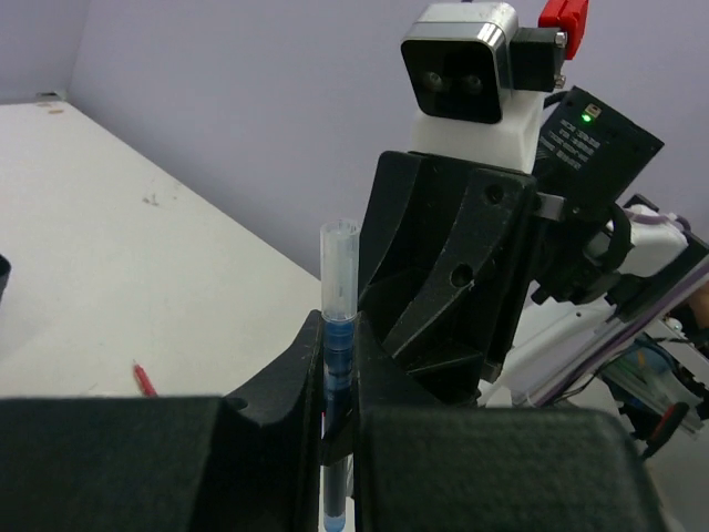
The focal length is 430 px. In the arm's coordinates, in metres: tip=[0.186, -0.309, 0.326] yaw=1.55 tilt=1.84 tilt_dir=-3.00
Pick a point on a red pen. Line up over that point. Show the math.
Red pen: at (141, 377)
Spot straight below the gripper: below the picture
Error right in the picture ~ -0.071 m
Error up in the picture ~ 0.213 m
Picture right, in the arm's axes = (cos(yaw), sin(yaw)) = (cos(1.55), sin(1.55)) = (0.021, 1.000)
Picture up, in the arm's axes = (-sin(yaw), cos(yaw)) = (-1.000, 0.021)
Move = error right * picture right + error up * picture up = -0.071 * (0.021, 1.000) + 0.213 * (-1.000, 0.021) = (-0.214, -0.067) m
New position = tip + move = (0.186, -0.309) + (-0.214, -0.067) = (-0.028, -0.376) m
Distance to move = sqrt((-0.214)**2 + (-0.067)**2) = 0.224 m
Already lined up (within 0.02 m)? 0.224 >= 0.02, so no
